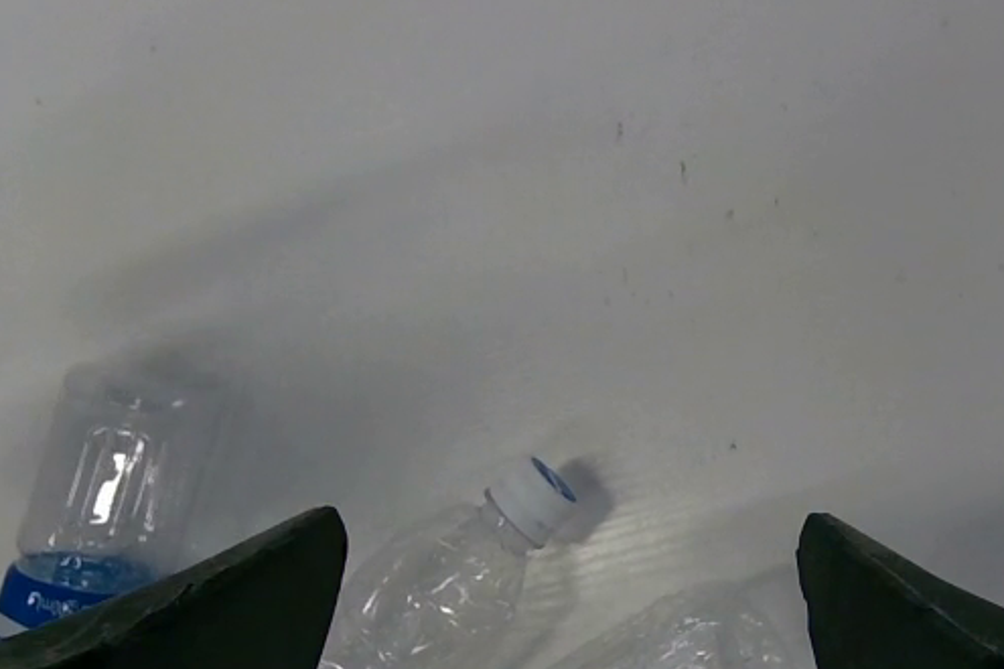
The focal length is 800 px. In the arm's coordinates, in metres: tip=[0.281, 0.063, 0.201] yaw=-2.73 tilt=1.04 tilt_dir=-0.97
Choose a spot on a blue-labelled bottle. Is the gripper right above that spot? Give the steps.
Blue-labelled bottle: at (130, 436)
Where the gripper would land: (721, 538)
Offset right in the image ≈ -0.297 m
Offset up in the image ≈ 0.049 m
Image right, in the arm's axes = (cos(yaw), sin(yaw)) = (cos(-2.73), sin(-2.73)) = (-0.916, -0.400)
Image up, in the arm's axes = (-sin(yaw), cos(yaw)) = (0.400, -0.916)
Move = offset right × image right + offset up × image up = -0.297 × (-0.916, -0.400) + 0.049 × (0.400, -0.916) = (0.292, 0.074) m
Goal = tip + move = (0.281, 0.063) + (0.292, 0.074) = (0.573, 0.137) m
Distance to move = √(0.292² + 0.074²) = 0.301 m
Lined up (within 0.02 m)? 0.301 ≥ 0.02, so no
